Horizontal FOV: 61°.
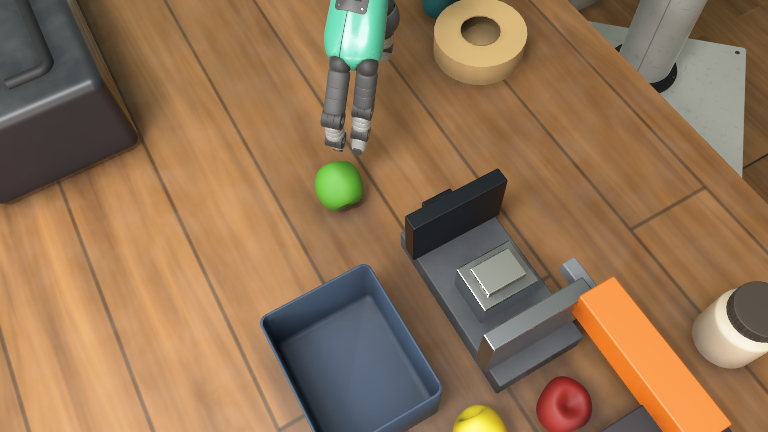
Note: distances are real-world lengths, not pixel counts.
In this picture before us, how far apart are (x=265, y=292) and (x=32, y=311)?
280 mm

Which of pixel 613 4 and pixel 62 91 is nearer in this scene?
pixel 62 91

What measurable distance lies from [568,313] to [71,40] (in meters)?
0.664

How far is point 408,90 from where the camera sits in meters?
0.920

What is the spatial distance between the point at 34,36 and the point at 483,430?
69.2 centimetres

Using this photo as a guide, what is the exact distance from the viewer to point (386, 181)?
0.851 metres

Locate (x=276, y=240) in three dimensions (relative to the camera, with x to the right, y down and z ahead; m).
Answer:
(-0.134, 0.031, 0.817)

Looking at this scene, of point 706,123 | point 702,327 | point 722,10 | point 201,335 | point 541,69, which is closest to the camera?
point 702,327

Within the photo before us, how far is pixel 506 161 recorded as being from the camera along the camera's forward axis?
85.9 centimetres

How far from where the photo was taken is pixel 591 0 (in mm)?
2002

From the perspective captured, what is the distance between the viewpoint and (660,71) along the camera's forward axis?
1.440m

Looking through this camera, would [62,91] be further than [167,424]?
Yes

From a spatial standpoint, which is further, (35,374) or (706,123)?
(706,123)

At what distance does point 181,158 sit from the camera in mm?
880

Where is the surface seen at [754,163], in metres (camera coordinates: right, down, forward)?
(0.982, -0.139, 1.734)

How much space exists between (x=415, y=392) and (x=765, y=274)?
438mm

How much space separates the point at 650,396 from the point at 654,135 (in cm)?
40.1

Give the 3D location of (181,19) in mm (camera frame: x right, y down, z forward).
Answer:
(-310, -301, 1000)

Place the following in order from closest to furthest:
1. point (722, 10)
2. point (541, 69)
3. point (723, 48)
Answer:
point (541, 69), point (723, 48), point (722, 10)

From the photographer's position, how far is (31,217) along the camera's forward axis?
84.5 centimetres

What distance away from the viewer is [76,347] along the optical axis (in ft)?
2.496

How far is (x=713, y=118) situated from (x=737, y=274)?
0.792 m

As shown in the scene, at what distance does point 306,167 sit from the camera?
0.866 meters
